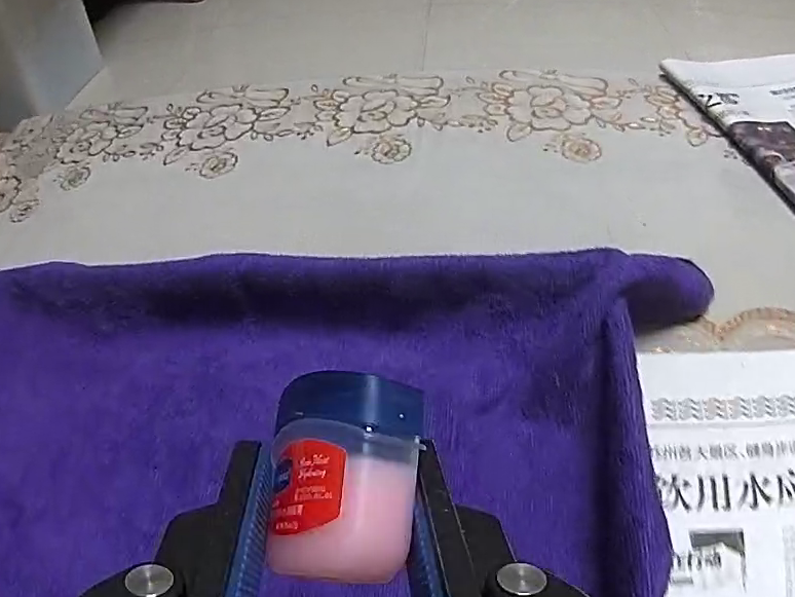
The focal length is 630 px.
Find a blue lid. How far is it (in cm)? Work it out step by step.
Location: (375, 403)
Edge pixels: (279, 399), (423, 406)
Size in pixels = sqrt((423 - 279)^2 + (406 - 399)^2) = 144 px
True size: about 2.7 cm
Depth = focal length * true size / size in pixels = 630 * 2.7 / 144 = 11.8 cm
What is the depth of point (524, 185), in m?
0.321
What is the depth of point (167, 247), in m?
0.343
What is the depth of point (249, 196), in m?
0.358
